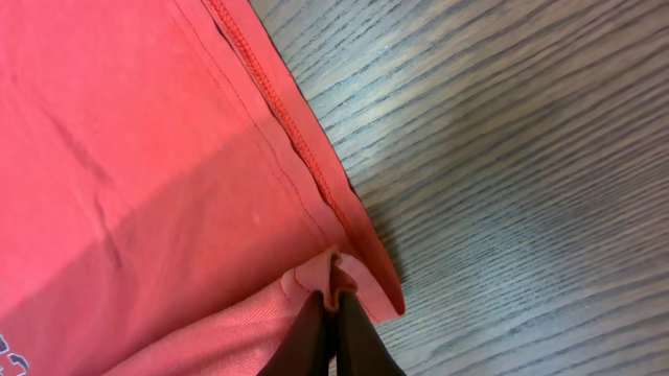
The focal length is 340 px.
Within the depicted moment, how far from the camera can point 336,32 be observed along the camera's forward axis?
0.17 meters

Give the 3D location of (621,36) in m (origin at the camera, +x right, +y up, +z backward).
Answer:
(0.123, 0.064, -0.142)

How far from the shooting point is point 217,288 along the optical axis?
0.22 meters

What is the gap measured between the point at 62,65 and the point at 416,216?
0.23 m

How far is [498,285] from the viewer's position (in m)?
0.18

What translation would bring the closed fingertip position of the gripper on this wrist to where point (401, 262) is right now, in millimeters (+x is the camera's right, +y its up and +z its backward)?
(40, -8, -97)

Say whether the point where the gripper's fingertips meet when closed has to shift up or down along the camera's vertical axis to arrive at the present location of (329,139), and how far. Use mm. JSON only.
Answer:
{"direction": "up", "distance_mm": 60}

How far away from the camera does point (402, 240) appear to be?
188mm

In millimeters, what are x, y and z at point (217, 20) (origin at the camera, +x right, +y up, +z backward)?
(-60, 87, -177)

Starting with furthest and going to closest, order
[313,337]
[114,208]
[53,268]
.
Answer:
[53,268] > [114,208] > [313,337]

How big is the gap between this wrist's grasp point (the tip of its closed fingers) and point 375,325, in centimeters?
12.5

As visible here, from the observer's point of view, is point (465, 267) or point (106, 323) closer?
point (465, 267)

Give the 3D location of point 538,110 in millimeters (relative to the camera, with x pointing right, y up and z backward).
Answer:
(96, 36, -156)

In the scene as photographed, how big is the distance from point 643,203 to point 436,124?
10.2cm

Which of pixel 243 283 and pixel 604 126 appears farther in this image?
pixel 243 283

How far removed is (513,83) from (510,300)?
114mm

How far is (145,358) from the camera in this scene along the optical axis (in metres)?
0.25

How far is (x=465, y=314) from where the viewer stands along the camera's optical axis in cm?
19.1

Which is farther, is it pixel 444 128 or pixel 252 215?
pixel 252 215

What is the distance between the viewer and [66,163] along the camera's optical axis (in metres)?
0.22

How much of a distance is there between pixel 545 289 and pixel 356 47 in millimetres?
159

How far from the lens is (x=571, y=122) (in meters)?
0.15

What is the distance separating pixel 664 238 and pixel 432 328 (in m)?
0.12

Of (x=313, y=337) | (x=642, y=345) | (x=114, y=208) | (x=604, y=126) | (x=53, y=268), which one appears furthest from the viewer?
(x=53, y=268)

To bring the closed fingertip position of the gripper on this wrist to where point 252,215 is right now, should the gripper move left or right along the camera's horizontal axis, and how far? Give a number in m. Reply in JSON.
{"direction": "left", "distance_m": 0.047}

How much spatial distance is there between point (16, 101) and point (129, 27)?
0.338ft

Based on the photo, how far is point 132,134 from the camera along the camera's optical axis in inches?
8.16
